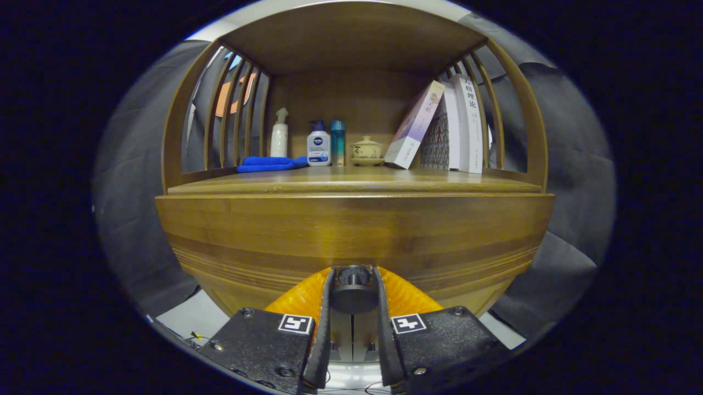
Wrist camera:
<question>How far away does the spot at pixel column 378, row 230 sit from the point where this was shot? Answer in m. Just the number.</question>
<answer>0.136</answer>
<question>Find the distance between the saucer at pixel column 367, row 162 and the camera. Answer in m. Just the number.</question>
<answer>0.397</answer>
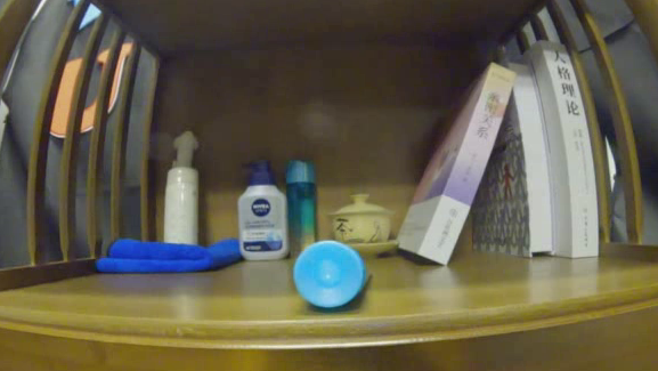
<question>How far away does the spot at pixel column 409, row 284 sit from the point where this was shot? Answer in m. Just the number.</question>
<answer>0.211</answer>
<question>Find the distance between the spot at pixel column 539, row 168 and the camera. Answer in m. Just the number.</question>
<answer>0.330</answer>
